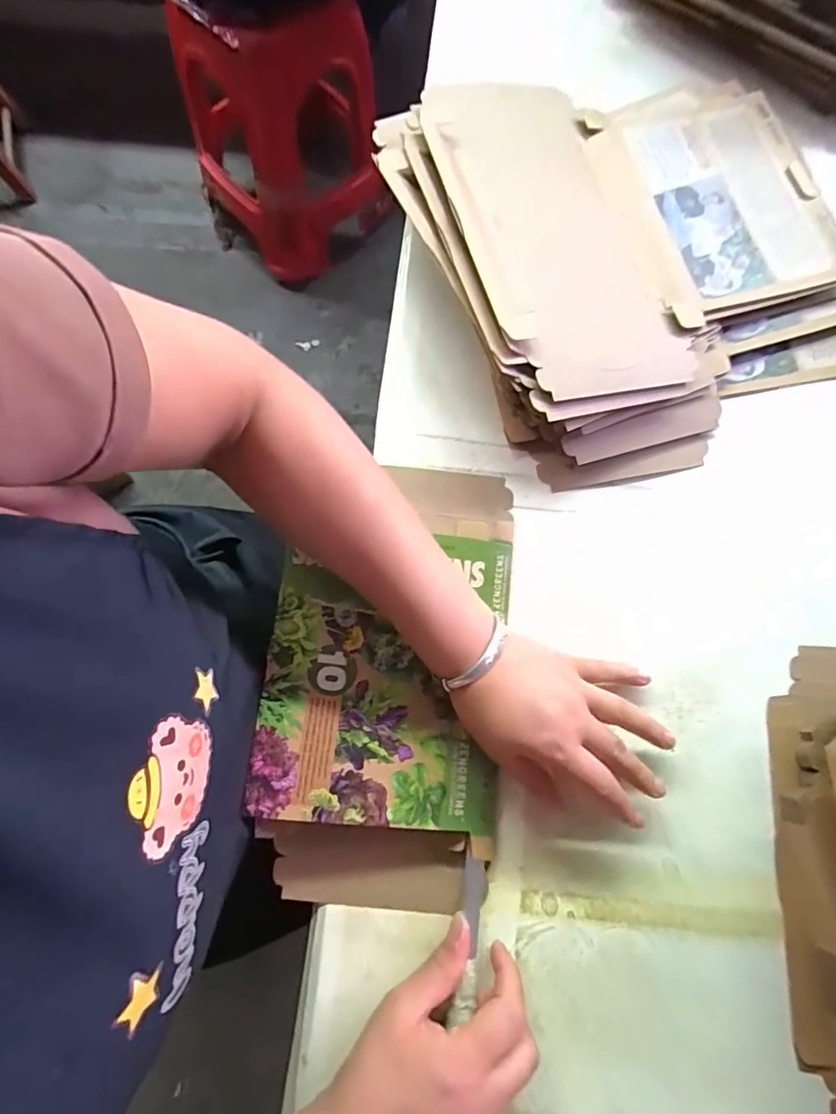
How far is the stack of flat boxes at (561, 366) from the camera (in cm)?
44.0
